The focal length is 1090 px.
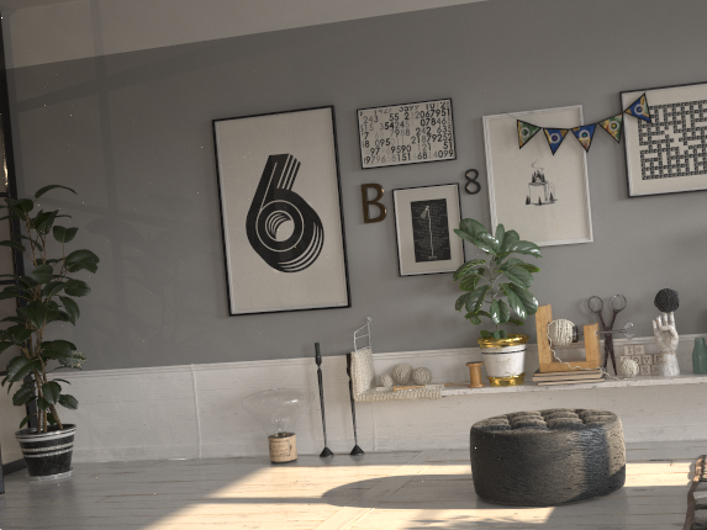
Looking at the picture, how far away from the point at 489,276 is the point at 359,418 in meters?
1.20

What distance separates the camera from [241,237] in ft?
22.7

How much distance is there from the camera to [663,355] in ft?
19.3

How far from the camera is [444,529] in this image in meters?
4.62

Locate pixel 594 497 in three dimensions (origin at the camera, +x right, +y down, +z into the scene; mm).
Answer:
(1076, 1043, 4811)

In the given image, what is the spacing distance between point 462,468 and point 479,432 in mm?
906

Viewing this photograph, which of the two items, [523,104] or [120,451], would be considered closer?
[523,104]

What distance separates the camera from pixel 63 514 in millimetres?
5740

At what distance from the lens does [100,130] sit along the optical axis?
725 cm

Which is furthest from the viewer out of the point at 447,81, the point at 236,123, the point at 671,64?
the point at 236,123

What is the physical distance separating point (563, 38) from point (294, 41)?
1.66 m

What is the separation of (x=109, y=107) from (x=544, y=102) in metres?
2.84

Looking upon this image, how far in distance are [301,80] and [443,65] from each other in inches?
35.6

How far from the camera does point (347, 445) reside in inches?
265

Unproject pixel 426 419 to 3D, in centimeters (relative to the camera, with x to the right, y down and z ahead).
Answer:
(44, 93, 656)

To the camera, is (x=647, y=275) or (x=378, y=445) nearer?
(x=647, y=275)

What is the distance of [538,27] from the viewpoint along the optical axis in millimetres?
6254

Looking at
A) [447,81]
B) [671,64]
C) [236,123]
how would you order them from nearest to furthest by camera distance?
[671,64], [447,81], [236,123]

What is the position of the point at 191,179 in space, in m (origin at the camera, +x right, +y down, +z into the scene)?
(-1.02, -0.54, 7.04)

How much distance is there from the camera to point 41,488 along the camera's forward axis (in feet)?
21.4

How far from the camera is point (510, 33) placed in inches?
248

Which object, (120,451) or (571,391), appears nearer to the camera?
(571,391)

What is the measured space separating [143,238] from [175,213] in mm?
278
